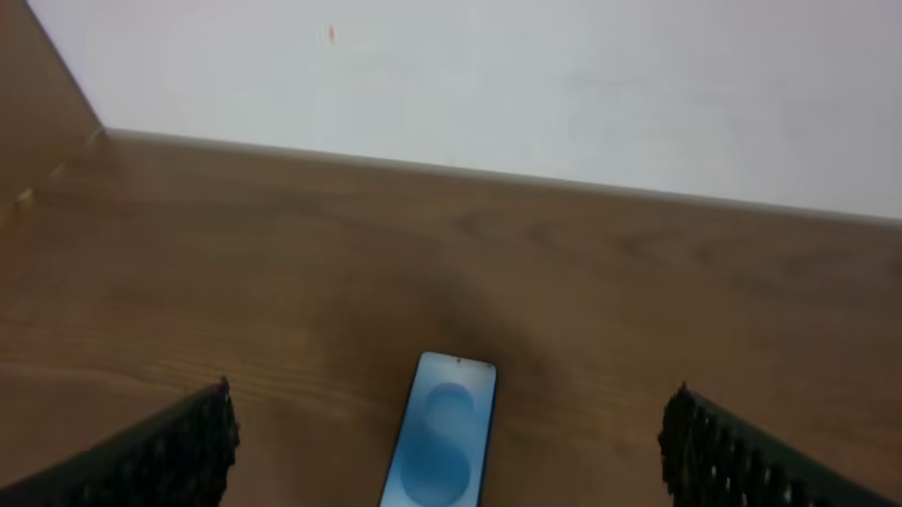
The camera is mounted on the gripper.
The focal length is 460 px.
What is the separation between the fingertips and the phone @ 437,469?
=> The gap is 301 mm.
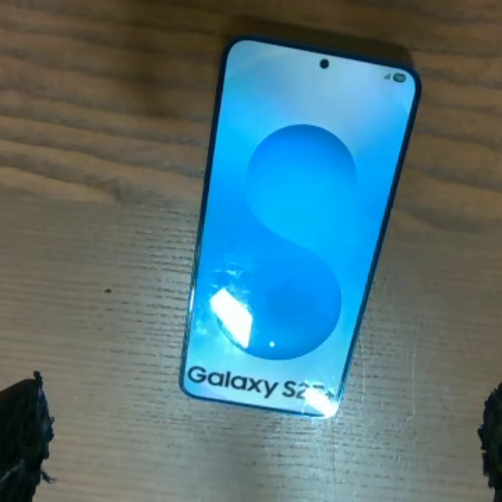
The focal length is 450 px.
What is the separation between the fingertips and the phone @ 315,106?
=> The gap is 116 mm.
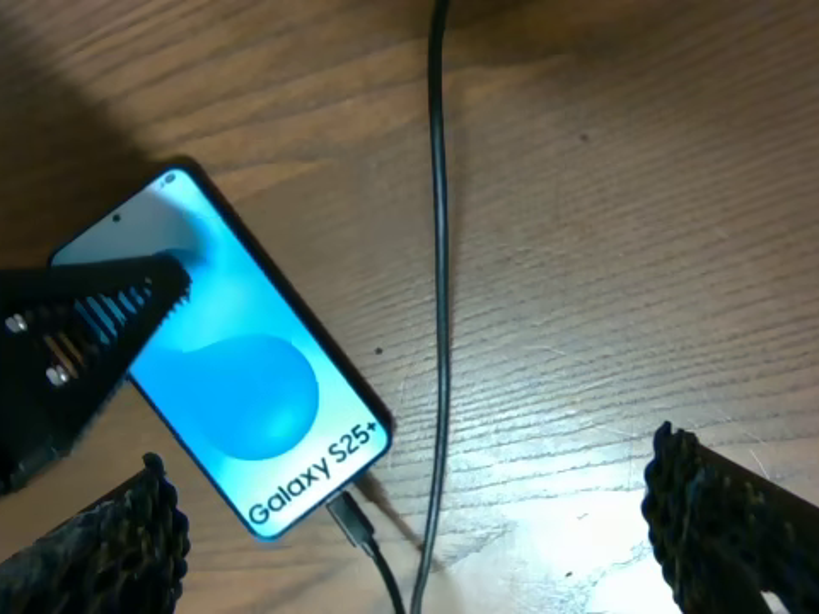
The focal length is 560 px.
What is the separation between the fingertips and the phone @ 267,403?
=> The gap is 169 mm.
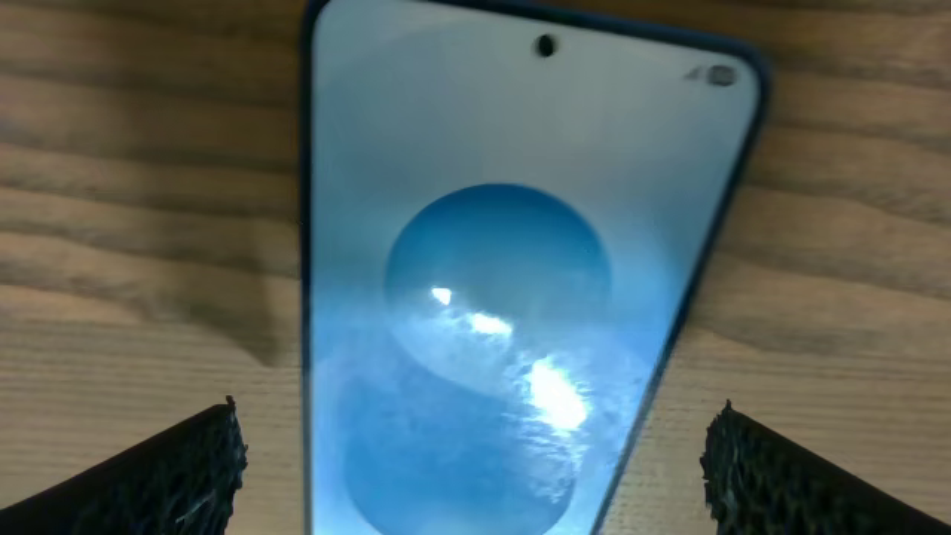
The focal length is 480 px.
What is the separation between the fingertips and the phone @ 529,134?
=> The gap is 59 mm.
